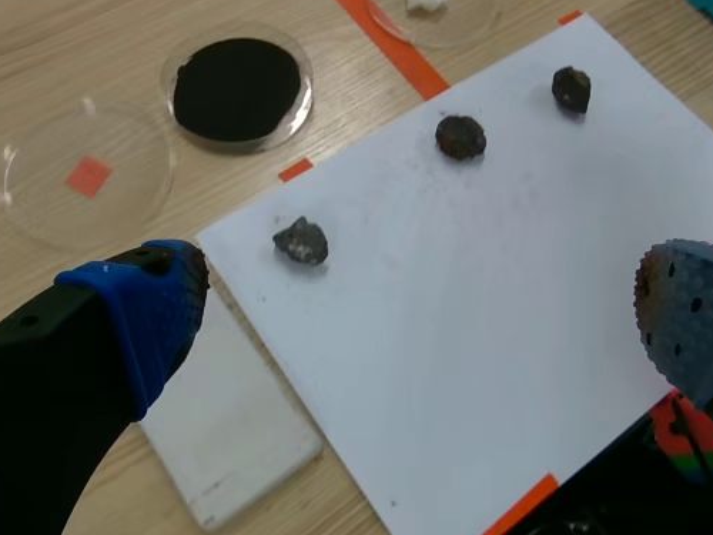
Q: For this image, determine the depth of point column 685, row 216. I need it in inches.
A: 12.5 inches
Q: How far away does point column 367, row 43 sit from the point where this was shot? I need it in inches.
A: 14.0 inches
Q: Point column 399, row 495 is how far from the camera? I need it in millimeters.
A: 256 millimeters
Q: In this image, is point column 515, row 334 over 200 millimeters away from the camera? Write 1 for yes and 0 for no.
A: 1
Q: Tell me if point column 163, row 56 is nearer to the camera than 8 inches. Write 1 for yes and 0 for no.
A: 0
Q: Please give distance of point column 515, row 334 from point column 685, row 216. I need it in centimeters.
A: 12.9 centimeters
